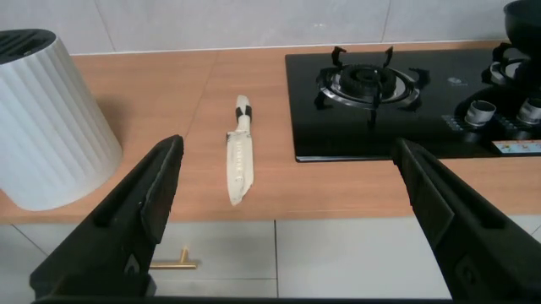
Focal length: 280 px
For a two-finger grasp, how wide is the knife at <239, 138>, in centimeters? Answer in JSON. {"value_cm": 3.9}
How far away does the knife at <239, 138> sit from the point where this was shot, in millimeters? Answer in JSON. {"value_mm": 461}
